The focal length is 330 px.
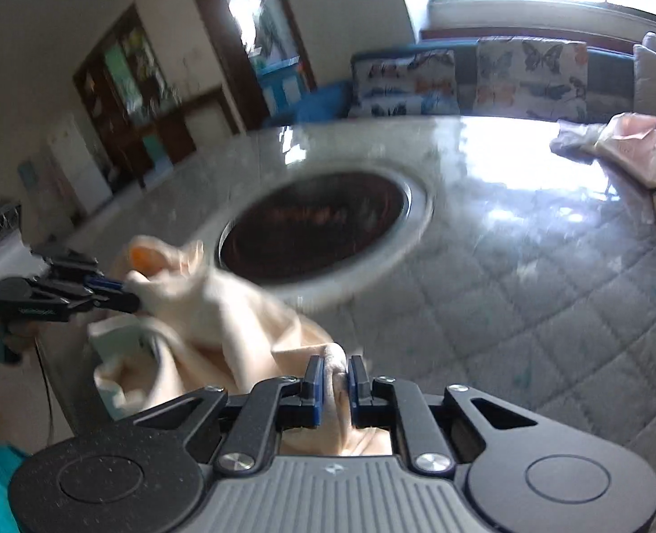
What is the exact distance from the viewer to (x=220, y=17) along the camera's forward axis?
7.204 ft

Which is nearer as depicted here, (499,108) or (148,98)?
(499,108)

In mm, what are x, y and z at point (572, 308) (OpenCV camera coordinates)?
(174, 28, 190)

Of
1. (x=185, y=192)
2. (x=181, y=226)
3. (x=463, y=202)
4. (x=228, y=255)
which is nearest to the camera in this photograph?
(x=463, y=202)

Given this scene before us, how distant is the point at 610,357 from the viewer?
151 mm

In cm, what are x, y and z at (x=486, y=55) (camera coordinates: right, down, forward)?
(81.3, -111.5, 134.1)

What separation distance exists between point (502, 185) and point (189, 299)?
328mm

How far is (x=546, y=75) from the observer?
1.192 meters

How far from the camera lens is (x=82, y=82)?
3.432 m

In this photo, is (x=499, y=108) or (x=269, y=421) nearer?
(x=269, y=421)

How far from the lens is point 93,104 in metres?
3.648

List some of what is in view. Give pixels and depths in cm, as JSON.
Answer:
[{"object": "quilted table", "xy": [559, 323], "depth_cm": 18.5}]

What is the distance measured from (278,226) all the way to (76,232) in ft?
15.320

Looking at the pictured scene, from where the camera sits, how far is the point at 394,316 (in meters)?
0.237

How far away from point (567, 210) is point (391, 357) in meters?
0.235

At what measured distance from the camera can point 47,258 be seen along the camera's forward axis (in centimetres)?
19.9

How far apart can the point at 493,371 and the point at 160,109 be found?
11.476ft

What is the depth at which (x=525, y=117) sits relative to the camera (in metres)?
1.319
